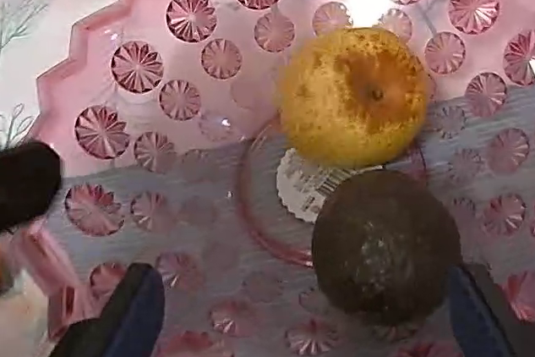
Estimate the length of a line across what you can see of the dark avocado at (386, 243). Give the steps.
True span ≈ 5.5 cm
Edge pixels: (354, 316), (416, 180)
Span in pixels = √((416 - 354)² + (316 - 180)²) = 149 px
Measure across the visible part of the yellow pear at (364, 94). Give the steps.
True span ≈ 7.4 cm
Edge pixels: (279, 114), (433, 79)
Span in pixels = √((433 - 279)² + (114 - 79)²) = 158 px
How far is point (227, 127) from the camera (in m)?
0.279
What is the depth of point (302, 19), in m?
0.291
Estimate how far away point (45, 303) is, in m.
0.240
